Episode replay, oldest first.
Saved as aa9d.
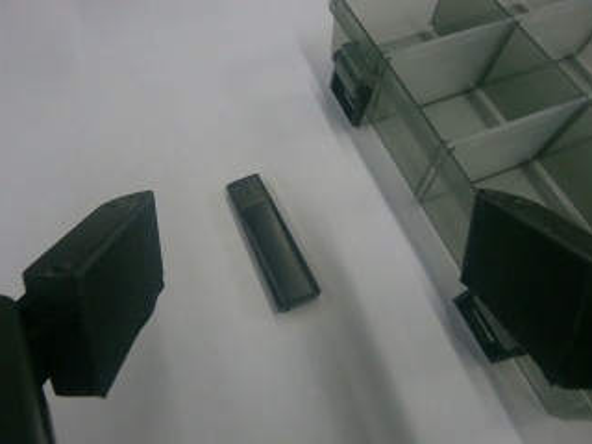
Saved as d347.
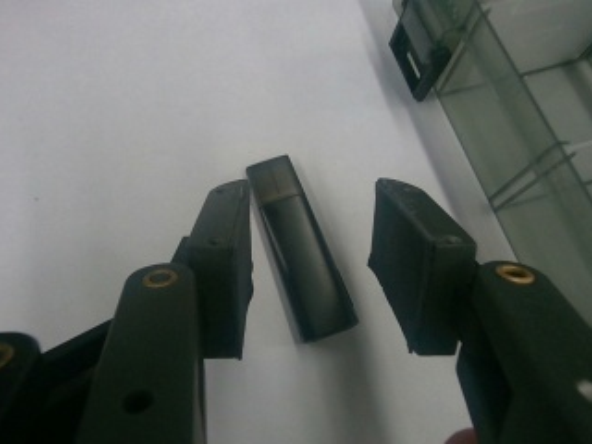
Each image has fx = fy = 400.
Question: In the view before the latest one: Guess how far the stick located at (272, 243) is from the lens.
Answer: Roughly 16.3cm.

